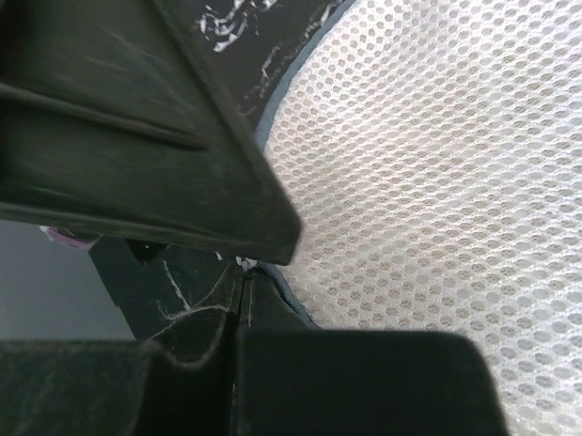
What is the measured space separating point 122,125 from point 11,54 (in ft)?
0.08

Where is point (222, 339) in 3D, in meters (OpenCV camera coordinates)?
(-0.013, 0.023, 0.076)

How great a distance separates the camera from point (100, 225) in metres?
0.09

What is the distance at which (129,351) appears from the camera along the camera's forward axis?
32 millimetres

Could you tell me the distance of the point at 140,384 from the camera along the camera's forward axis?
32 millimetres

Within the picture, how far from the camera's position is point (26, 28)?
7.7 centimetres

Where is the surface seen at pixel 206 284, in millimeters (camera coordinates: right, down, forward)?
(-65, 50, 306)

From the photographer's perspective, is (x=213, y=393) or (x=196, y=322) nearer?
(x=213, y=393)

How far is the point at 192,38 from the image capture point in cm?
8.4

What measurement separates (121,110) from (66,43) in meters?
0.02

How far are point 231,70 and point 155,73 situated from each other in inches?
10.38

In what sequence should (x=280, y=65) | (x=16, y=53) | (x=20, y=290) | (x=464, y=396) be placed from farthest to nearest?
(x=20, y=290) > (x=280, y=65) > (x=16, y=53) > (x=464, y=396)

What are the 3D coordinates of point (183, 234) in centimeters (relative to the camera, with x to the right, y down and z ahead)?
(-2.5, 0.4, 9.4)

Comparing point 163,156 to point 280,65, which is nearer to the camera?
point 163,156

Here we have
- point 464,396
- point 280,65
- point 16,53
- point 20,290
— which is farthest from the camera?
point 20,290

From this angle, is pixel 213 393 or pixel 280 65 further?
pixel 280 65

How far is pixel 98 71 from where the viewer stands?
0.08 meters

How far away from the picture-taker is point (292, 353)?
3.3 centimetres

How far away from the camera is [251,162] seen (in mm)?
95

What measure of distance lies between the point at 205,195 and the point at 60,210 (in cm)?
3.1

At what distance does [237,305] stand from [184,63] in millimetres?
57

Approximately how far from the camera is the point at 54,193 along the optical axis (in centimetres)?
8.5
